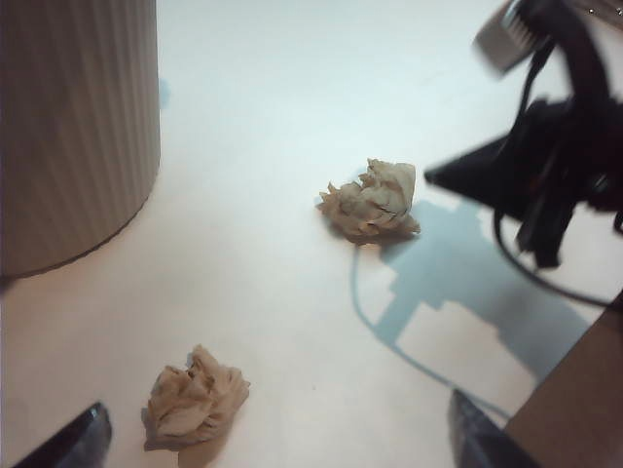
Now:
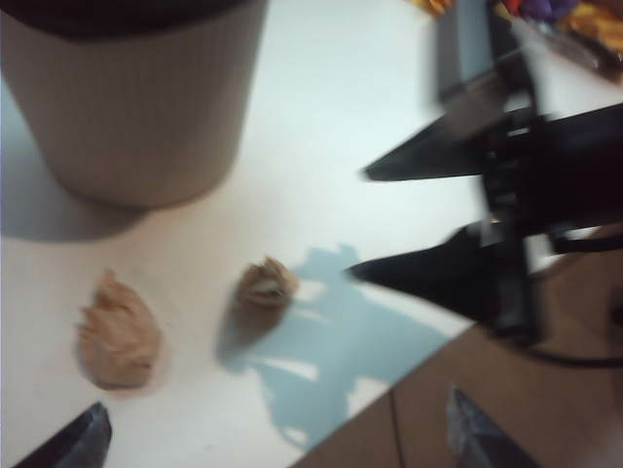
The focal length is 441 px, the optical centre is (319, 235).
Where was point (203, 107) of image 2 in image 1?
[42, 130]
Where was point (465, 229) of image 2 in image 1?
moved
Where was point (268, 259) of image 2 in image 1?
[195, 357]
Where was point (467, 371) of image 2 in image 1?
hidden
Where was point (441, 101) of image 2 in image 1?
moved
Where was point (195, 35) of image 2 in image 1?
out of view
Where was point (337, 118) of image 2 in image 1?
[305, 111]
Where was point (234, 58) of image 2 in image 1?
[75, 39]
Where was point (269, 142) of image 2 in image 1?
[207, 153]
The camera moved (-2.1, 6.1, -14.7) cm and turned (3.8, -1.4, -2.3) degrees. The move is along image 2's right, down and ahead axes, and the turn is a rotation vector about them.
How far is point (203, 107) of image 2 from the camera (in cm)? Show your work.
Match in image 1: (42, 130)
Lens distortion: small
With the camera's turn undone = (42, 130) rotated by (-3.8, 1.4, 2.3) degrees = (64, 151)
Disparity in x = 64 - 203 = -139 px
Pixels from centre = 64 - 319 = -255 px
Depth = (focal length * move right - pixels from centre * move ahead) / disparity = (441 * (-2.1) - (-255) * (-14.7)) / (-139) = (-926.1 - 3748.5) / (-139) = -4674.6 / (-139) = 33.6 cm
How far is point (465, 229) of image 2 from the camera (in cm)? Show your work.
Match in image 1: it moved, so can't triangulate
Depth ≈ 21.7 cm
